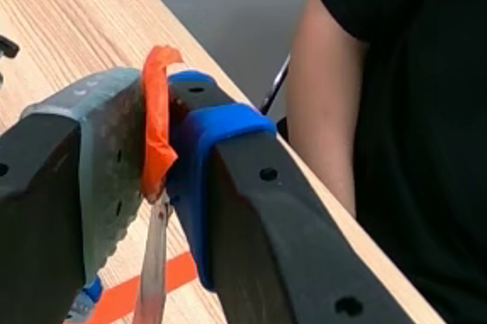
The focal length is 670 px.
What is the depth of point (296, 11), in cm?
100.7
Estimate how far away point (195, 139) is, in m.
0.103
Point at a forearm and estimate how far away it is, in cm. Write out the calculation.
Pixel: (326, 55)
Edge pixels: (286, 101), (358, 105)
Apparent span = sqrt((358 - 286)**2 + (105 - 101)**2) = 72 px
Physical span ~ 7.9 cm
Depth = focal length * physical span / apparent span = 670 * 7.9 / 72 = 73.5 cm
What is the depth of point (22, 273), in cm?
8.6
